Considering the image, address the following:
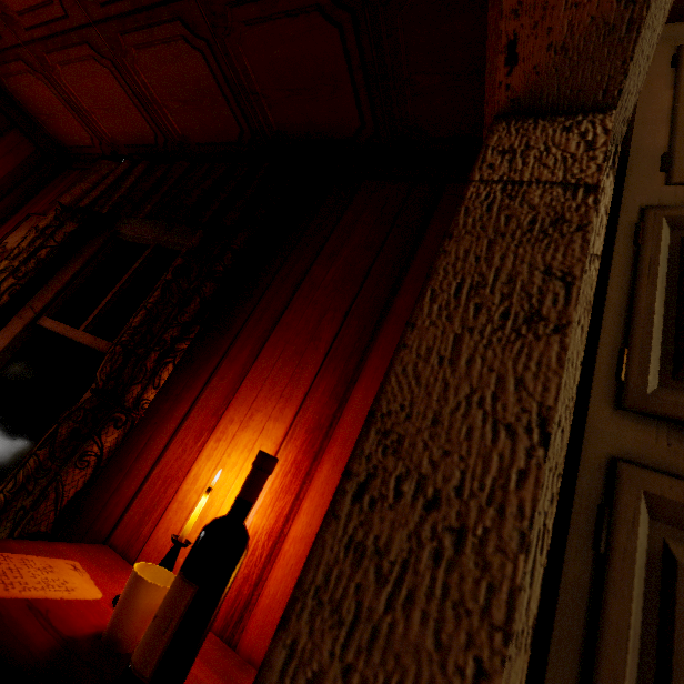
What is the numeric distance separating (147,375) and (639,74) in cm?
169

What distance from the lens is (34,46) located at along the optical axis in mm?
2338

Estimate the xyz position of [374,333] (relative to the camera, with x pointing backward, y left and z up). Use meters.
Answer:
(-1.39, -0.13, 0.03)

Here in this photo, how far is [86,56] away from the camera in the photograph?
7.29 ft

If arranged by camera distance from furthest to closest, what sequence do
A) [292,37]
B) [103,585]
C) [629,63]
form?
[292,37] → [103,585] → [629,63]

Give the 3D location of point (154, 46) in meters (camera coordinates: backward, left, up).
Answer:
(-1.95, 1.02, 1.63)

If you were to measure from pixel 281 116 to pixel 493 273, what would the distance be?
192 cm

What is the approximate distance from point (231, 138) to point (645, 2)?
7.36ft

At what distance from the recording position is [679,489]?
1.62ft

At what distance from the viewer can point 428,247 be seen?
1547mm

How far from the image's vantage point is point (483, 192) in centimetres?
67

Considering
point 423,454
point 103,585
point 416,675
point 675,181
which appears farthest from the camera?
point 103,585

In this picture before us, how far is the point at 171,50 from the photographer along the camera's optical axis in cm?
193

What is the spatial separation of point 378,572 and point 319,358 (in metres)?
1.03

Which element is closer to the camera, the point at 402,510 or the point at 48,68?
the point at 402,510

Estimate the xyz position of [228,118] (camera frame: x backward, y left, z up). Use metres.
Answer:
(-2.16, 0.69, 1.36)

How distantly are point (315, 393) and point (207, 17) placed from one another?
1862 mm

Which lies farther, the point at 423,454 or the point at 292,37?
the point at 292,37

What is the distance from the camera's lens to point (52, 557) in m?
0.99

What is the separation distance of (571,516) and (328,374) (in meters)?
0.93

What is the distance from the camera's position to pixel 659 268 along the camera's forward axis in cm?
66

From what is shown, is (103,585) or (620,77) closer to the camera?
(620,77)

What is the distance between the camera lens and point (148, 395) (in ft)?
4.61
